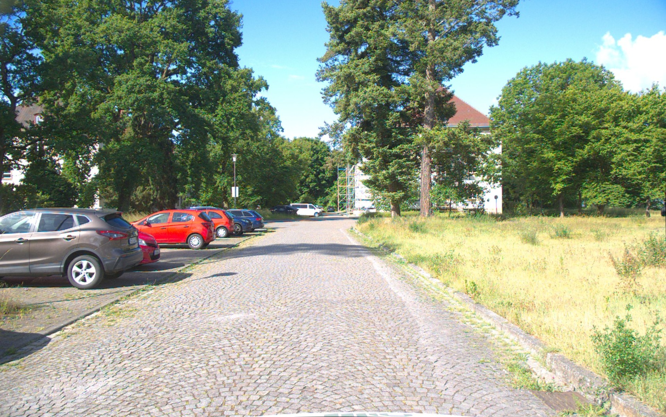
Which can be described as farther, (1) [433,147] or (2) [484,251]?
(1) [433,147]

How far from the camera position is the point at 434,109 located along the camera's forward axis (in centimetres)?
4577

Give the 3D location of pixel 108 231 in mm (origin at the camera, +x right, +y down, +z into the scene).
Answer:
(-4751, 518, 11575)

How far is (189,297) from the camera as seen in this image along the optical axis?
10.1 metres

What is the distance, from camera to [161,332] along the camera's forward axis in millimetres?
7343

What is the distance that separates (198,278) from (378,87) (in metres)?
32.8

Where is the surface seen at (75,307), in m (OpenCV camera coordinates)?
(-4.53, 1.68, 9.65)

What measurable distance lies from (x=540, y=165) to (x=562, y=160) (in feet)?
8.89

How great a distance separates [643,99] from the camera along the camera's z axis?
4756 cm

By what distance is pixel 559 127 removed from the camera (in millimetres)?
48872

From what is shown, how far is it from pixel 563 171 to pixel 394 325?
44335mm

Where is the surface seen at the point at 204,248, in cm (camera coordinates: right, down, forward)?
(-536, 167, 2240)

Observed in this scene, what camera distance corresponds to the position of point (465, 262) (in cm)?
1398

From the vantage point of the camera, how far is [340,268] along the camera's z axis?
14.1 m

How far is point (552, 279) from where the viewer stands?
434 inches

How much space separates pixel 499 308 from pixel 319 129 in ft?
137

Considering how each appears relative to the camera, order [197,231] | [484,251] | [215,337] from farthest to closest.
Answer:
[197,231]
[484,251]
[215,337]

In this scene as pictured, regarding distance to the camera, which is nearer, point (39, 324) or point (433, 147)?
point (39, 324)

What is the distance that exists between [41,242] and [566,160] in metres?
45.3

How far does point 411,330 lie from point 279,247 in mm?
15020

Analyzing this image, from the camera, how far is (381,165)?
43.6 metres

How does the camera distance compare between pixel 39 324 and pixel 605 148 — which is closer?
pixel 39 324

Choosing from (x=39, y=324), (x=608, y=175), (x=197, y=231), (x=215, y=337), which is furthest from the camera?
(x=608, y=175)
